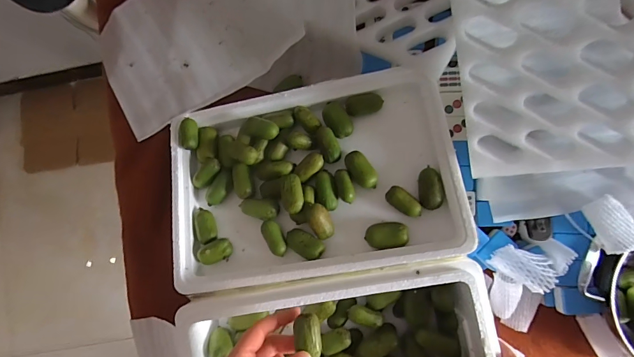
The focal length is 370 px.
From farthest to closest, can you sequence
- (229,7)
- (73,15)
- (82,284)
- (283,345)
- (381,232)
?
1. (82,284)
2. (73,15)
3. (229,7)
4. (381,232)
5. (283,345)

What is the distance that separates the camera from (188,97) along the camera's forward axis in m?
0.496

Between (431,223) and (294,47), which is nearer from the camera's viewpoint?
(431,223)

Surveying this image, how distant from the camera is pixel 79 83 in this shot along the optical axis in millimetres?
1159

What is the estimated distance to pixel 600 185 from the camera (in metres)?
0.390

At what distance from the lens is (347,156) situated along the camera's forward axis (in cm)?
44.5

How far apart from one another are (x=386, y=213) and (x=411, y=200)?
0.121 feet

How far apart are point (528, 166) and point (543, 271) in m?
0.117

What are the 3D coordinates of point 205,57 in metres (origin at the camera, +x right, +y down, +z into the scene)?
(-0.152, -0.166, 0.503)

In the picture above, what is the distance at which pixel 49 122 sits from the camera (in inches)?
46.00

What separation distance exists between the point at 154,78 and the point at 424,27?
14.20 inches

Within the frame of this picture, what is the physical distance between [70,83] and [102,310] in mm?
705

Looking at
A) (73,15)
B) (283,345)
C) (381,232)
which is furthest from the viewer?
(73,15)

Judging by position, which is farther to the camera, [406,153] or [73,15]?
[73,15]

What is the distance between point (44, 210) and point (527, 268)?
1.313 m

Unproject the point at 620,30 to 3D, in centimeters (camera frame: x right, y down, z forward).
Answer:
(23.8, -11.6, 28.8)

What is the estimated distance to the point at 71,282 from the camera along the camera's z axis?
42.95 inches

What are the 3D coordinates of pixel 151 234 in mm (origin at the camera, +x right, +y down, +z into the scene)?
(-235, 80, 524)

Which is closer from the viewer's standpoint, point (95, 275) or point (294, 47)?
point (294, 47)

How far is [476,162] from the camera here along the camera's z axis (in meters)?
0.396

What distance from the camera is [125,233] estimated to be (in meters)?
0.528

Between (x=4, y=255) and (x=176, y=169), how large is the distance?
1077mm

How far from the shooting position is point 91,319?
3.487ft
